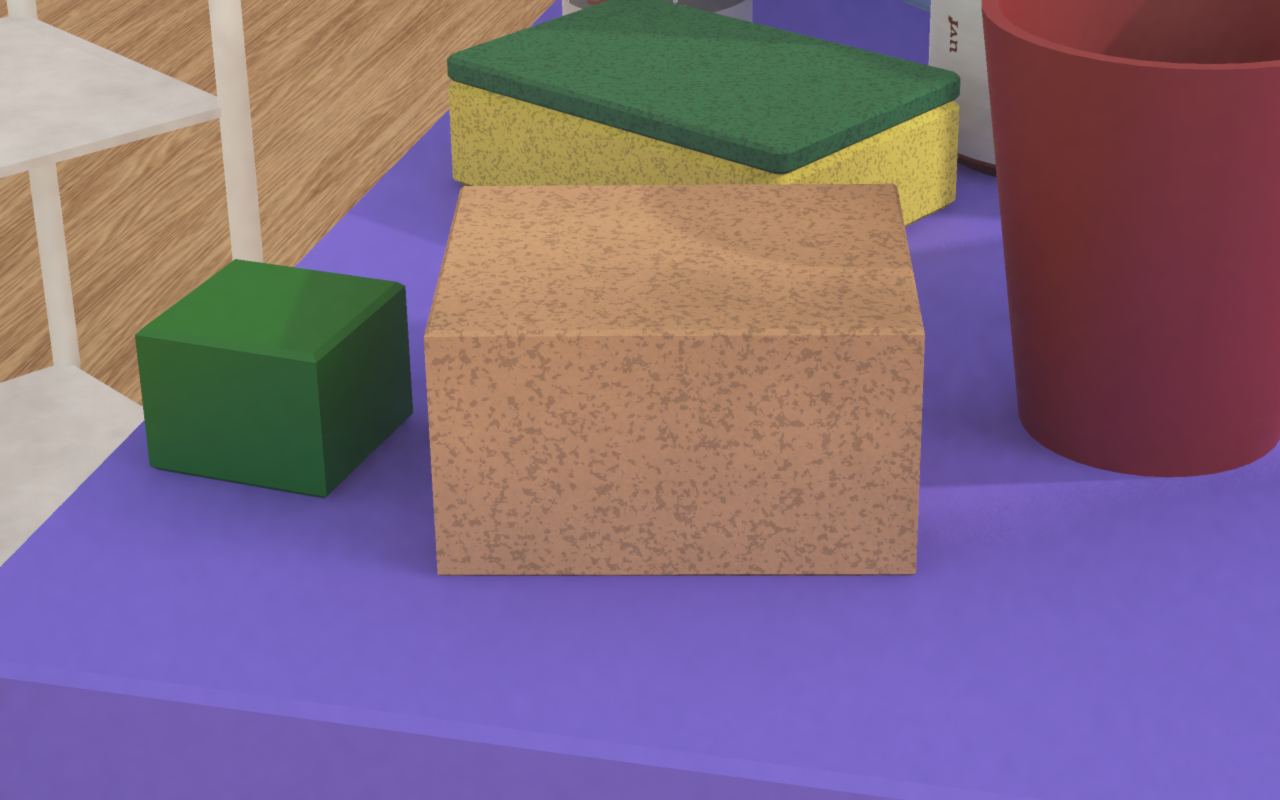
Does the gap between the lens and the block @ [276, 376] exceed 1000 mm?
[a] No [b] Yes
[a] No
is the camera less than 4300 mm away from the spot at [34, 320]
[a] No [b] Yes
[b] Yes
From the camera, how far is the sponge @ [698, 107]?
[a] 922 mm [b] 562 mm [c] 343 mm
[b] 562 mm
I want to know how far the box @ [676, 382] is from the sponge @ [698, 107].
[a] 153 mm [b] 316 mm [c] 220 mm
[a] 153 mm
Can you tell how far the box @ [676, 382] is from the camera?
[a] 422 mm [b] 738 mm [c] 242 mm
[a] 422 mm
